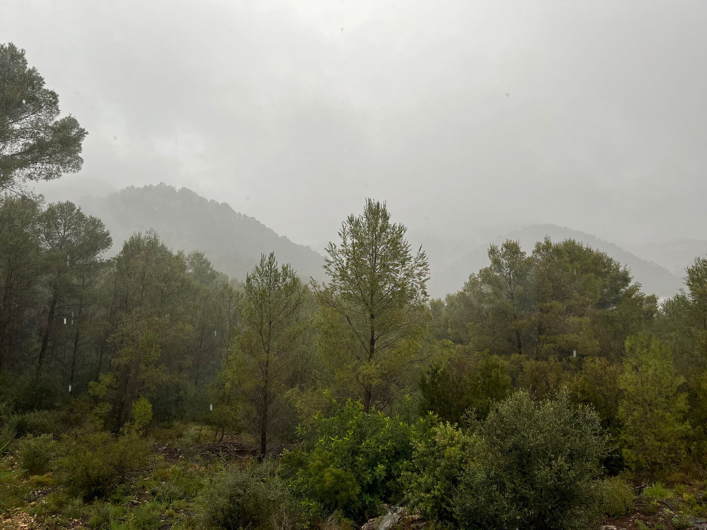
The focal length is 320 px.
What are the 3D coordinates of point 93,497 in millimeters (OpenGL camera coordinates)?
(-8757, -7837, -10727)

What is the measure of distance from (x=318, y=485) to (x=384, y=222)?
9309 mm

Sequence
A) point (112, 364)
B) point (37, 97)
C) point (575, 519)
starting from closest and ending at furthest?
point (575, 519) < point (37, 97) < point (112, 364)

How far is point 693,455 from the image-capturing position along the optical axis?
11734 millimetres

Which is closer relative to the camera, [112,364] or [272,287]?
[272,287]

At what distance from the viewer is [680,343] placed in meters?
19.2

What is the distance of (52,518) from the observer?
914cm

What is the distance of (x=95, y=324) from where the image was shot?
23625mm

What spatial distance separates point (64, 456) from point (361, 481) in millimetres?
12642

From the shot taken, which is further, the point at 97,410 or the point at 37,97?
the point at 97,410

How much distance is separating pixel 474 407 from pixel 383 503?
172 inches

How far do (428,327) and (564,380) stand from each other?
7.80 m

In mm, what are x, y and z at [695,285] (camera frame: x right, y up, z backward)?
(21294, -1278, -19797)

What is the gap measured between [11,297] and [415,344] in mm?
25274

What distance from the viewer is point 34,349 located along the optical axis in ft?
73.7

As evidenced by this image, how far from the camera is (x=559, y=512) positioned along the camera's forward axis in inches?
223

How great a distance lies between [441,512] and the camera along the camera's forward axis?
282 inches

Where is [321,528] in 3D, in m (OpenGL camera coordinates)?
(-0.79, -6.45, -7.79)

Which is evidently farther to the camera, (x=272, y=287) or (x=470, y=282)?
(x=470, y=282)

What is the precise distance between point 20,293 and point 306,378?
19.4 meters

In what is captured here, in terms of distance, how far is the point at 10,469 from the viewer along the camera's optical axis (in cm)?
1291

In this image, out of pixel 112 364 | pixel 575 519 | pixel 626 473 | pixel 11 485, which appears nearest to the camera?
pixel 575 519

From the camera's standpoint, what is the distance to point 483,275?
85.7ft
